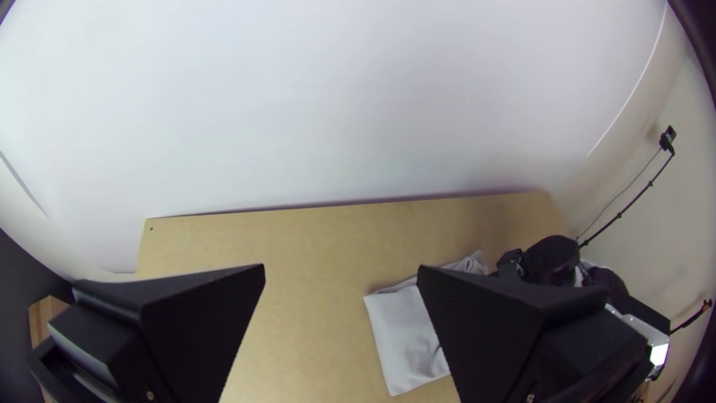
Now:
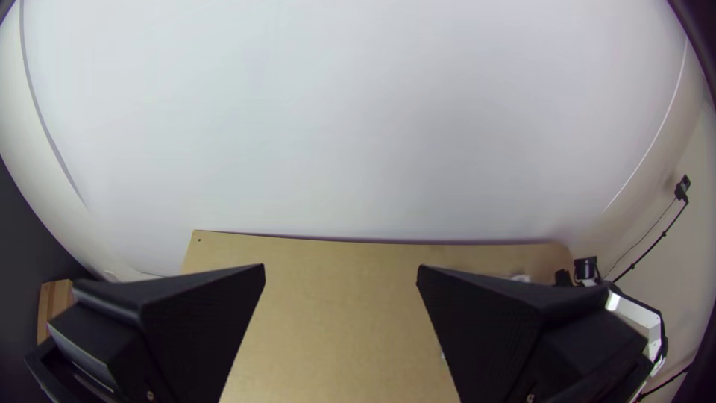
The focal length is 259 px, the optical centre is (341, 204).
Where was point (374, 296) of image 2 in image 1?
[338, 265]
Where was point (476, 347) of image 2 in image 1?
on the gripper
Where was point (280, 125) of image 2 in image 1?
[203, 90]
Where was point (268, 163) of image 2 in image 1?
[200, 134]
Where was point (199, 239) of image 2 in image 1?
[151, 228]
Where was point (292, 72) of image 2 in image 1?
[205, 30]
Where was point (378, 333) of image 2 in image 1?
[347, 307]
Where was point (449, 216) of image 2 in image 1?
[414, 168]
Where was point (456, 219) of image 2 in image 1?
[422, 172]
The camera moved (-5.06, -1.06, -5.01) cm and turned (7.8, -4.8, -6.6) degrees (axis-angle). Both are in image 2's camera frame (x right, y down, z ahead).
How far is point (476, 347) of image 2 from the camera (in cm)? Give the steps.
In image 1: it moves with the camera, so can't triangulate
Estimated depth ~ 6.1 cm
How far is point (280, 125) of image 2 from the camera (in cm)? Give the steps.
In image 1: (203, 90)
Lens distortion: too large to triangulate
Estimated depth ~ 36.5 cm
